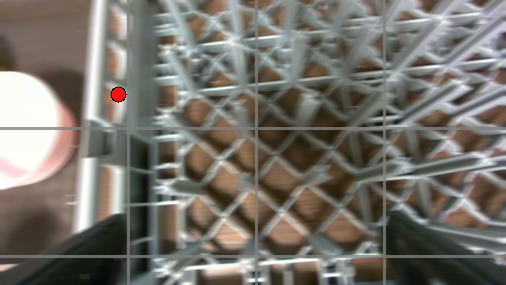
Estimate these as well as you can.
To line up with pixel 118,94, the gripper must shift left.
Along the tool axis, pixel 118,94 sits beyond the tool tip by 15 centimeters.
